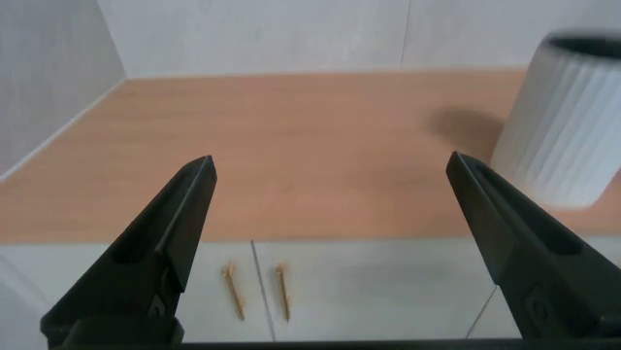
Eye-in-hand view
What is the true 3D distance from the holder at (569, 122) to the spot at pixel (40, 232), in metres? About 0.702 metres
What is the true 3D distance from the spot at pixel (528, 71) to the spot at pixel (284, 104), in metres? About 0.457 metres
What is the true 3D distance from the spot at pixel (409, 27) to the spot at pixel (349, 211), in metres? About 0.607 metres
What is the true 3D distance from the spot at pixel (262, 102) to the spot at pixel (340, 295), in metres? About 0.446 metres
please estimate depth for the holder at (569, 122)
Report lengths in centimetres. About 37.7 centimetres
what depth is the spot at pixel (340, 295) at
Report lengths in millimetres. About 534 millimetres
